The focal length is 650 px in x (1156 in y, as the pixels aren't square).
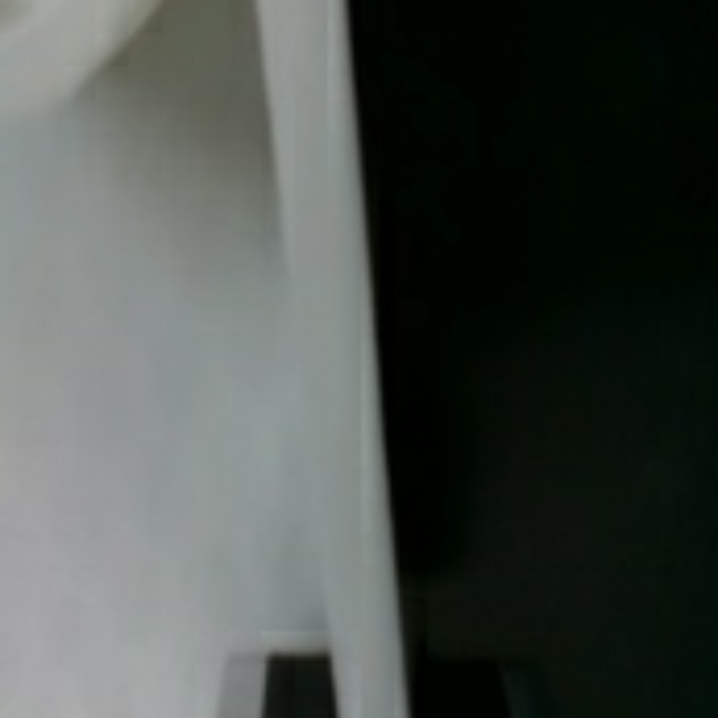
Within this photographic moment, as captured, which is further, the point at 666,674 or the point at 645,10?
the point at 666,674

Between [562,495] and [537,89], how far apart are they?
0.113 feet

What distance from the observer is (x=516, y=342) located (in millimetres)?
94

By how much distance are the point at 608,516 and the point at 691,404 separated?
0.048 ft

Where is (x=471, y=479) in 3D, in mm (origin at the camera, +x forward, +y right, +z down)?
(98, 17, 10)

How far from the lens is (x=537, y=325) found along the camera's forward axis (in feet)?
0.306

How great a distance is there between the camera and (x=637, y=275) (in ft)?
0.304

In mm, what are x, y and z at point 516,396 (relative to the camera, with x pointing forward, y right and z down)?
(95, 23, 3)

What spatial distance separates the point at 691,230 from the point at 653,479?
21 millimetres

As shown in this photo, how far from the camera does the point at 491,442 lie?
0.097 metres

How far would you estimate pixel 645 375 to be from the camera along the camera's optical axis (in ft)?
0.314

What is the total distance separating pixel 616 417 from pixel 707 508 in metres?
0.018

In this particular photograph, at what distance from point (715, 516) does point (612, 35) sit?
0.045 m

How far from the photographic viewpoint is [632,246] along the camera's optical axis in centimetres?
9.2

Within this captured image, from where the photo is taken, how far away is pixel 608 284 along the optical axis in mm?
93

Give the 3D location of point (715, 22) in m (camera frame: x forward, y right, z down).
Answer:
(0.086, 0.046, -0.024)

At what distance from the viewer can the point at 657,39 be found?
0.283 ft

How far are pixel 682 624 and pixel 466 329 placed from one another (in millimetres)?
45

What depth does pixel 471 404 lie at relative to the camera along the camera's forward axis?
95 millimetres
